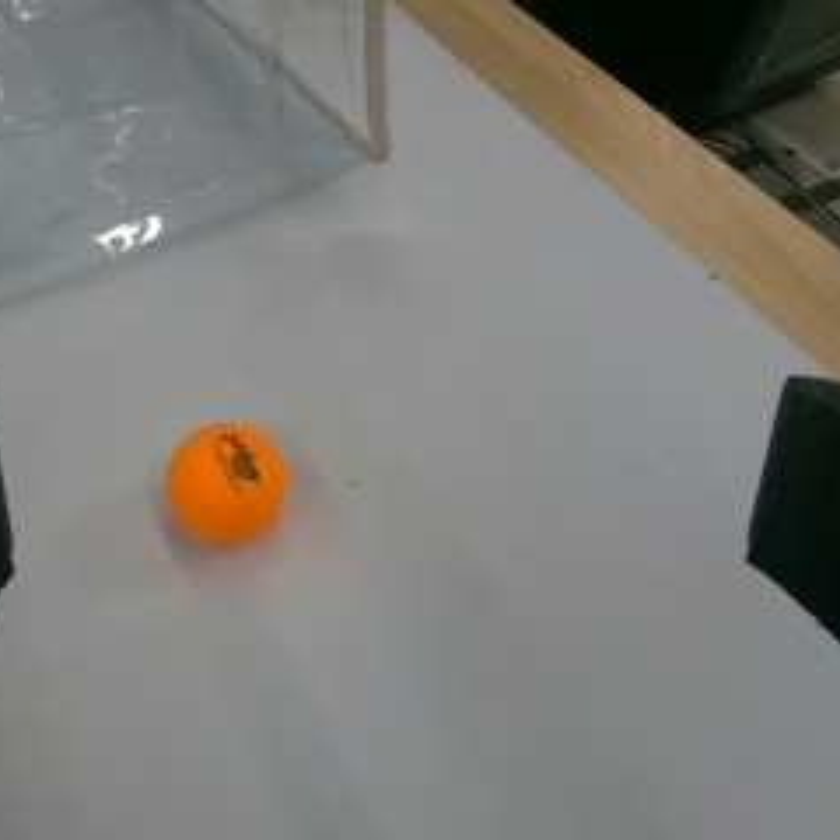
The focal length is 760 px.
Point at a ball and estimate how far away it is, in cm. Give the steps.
Location: (225, 484)
Edge pixels: (166, 483), (285, 483)
Size in pixels = 285 - 166 = 119 px
Actual size: about 3.8 cm
Depth = focal length * actual size / size in pixels = 760 * 3.8 / 119 = 24.3 cm
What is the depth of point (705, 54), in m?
1.385
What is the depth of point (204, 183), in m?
0.373
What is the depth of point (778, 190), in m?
1.448
